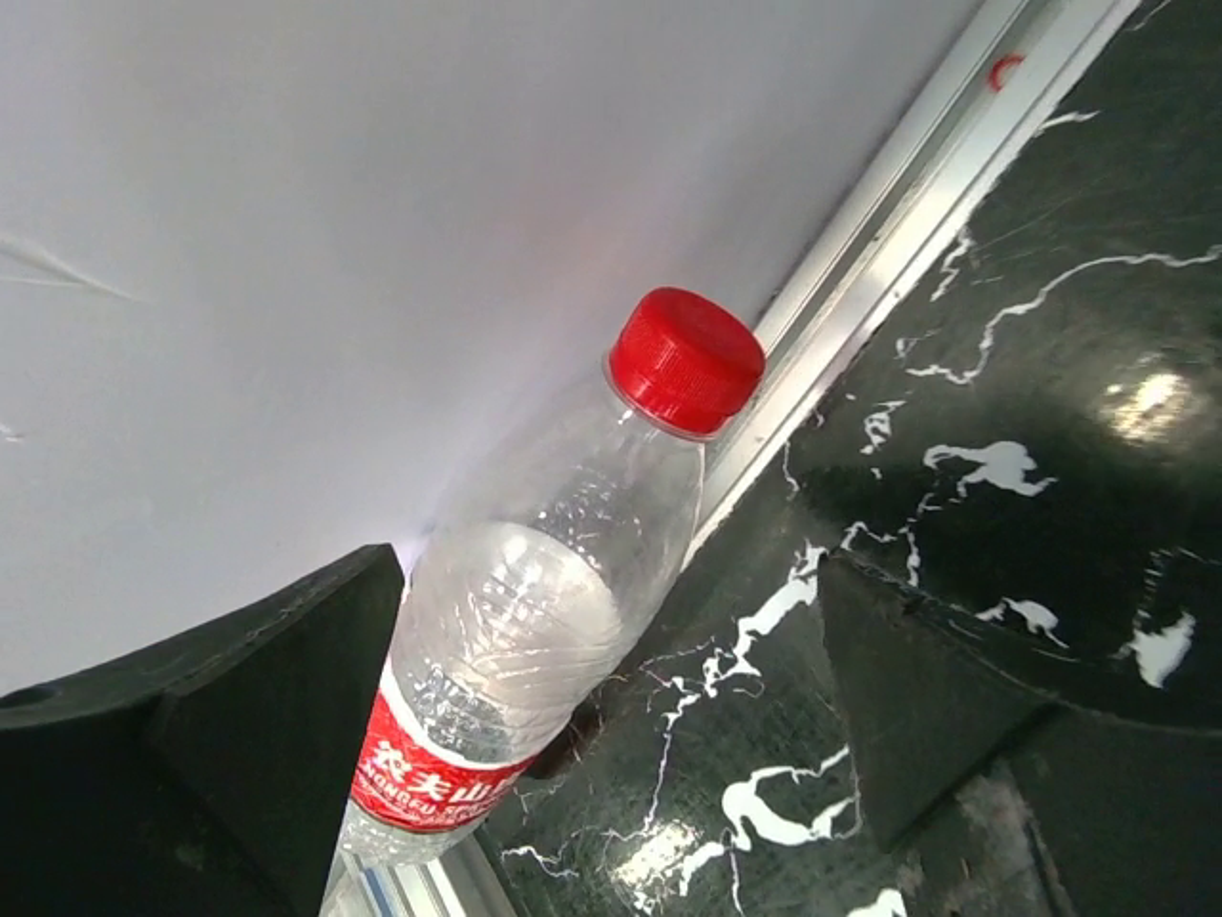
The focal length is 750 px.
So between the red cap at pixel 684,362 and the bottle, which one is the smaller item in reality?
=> red cap
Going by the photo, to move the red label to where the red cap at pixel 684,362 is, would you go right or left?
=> right
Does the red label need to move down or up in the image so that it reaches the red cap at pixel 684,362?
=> up
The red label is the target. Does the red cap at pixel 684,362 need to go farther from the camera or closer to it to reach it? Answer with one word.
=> farther
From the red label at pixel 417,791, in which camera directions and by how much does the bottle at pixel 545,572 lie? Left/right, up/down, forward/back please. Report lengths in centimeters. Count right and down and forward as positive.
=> (+4.2, -7.2, -3.6)
